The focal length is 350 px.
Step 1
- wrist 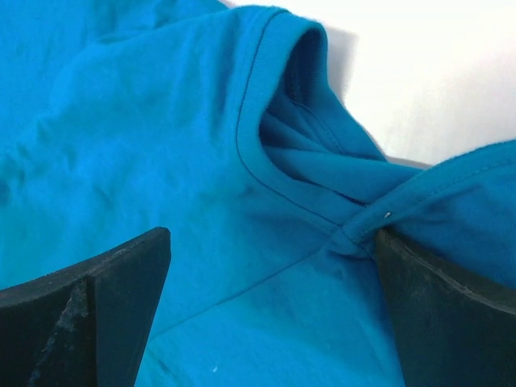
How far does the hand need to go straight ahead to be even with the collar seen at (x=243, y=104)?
3.2 cm forward.

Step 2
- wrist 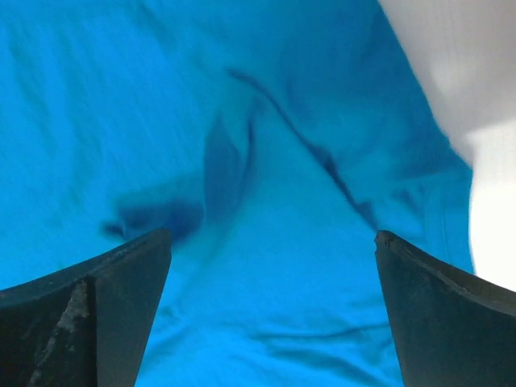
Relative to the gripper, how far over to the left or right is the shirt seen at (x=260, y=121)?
My estimate is 0.5 cm to the left.

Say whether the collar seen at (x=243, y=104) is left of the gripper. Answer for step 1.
Yes.

